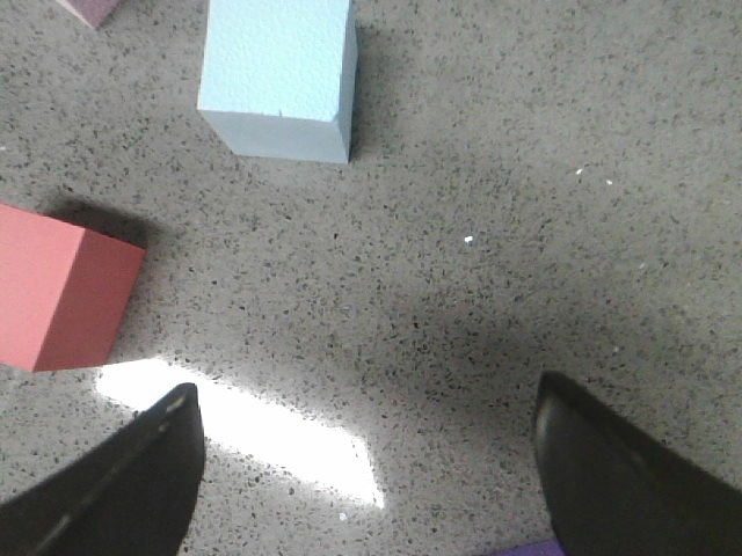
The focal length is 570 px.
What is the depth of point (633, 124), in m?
0.294
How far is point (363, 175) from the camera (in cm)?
29.4
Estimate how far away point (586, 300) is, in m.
0.283
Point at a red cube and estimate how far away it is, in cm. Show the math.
Pixel: (67, 277)
Edges: (32, 371), (73, 225)
Apparent span = sqrt((73 - 32)**2 + (371 - 225)**2) = 152 px
True span ~ 6.1 cm
Depth = focal length * true span / apparent span = 570 * 6.1 / 152 = 22.9 cm
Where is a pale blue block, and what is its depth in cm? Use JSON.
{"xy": [279, 57], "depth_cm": 23.6}
